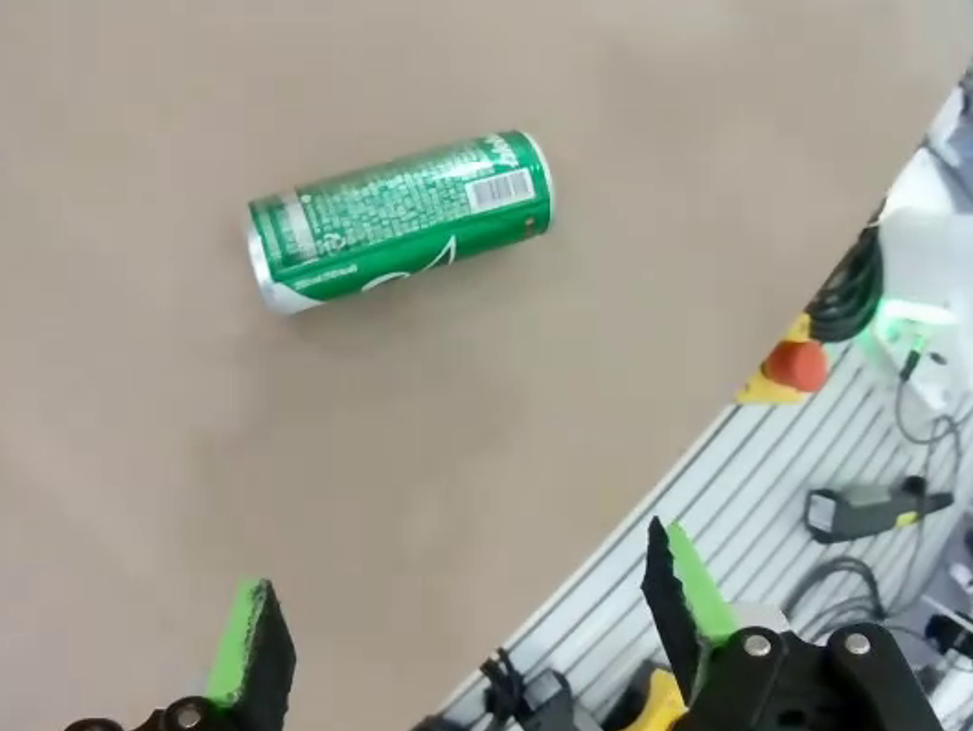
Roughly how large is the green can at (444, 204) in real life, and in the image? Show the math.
Actual span ≈ 13.3 cm
Opposite edges: (252, 263), (549, 172)
Span in the image = √((549 - 252)² + (263 - 172)²) = 311 px
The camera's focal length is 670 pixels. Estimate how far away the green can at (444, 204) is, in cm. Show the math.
Depth = focal length × actual span / span in the image = 670 × 13.3 / 311 = 28.7 cm
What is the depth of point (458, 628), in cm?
35.7
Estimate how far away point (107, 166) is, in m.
0.288
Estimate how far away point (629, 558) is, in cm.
53.3
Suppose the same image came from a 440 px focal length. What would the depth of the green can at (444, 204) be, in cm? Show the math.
Depth = focal length × actual span / span in the image = 440 × 13.3 / 311 = 18.8 cm
